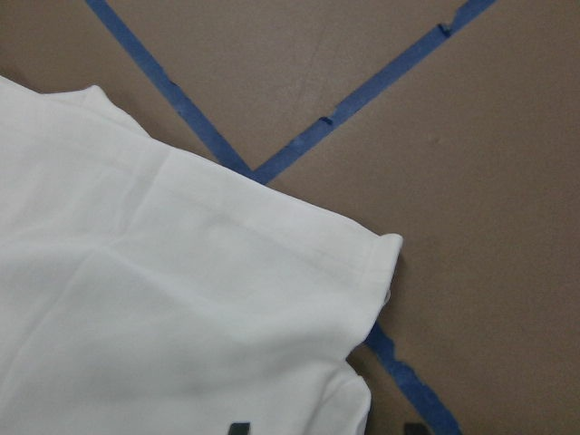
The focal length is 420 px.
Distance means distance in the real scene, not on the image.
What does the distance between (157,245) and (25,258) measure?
71 millimetres

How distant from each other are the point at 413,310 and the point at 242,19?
0.596 ft

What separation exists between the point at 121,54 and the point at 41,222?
0.107 meters

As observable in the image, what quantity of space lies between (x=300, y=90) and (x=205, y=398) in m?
0.151

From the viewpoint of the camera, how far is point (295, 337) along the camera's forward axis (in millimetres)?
168

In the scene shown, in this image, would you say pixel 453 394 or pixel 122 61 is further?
pixel 122 61

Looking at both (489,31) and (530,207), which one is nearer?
(530,207)

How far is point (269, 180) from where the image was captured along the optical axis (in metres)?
0.203

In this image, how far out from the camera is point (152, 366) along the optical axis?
17.7cm

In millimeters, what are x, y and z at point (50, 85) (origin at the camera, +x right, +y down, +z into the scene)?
(-144, -78, 251)

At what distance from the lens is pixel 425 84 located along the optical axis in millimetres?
203

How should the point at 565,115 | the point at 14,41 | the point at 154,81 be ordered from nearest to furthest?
the point at 565,115 → the point at 154,81 → the point at 14,41

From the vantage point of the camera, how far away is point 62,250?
0.208 m

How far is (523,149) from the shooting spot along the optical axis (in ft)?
0.602

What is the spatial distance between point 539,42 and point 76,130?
242 millimetres

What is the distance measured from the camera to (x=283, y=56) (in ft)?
0.733

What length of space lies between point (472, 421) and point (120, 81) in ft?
0.796

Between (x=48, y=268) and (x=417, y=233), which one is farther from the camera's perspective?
(x=48, y=268)

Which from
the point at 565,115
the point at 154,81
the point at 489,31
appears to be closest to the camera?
the point at 565,115

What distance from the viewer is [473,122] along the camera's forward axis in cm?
19.2

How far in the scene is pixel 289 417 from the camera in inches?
6.37

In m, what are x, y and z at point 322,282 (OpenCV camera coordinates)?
(0.013, 0.028, 0.179)

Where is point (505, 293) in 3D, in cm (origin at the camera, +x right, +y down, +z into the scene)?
(8.5, 3.1, 16.7)
